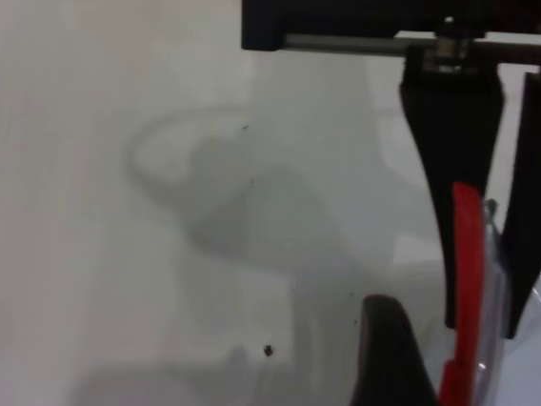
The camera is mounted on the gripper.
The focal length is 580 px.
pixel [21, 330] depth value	25.5 cm.
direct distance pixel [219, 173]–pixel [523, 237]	17.4 cm.
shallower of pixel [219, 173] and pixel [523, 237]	Pixel [523, 237].
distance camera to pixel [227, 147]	30.4 cm.
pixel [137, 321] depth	26.5 cm.
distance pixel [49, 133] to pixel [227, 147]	8.7 cm.
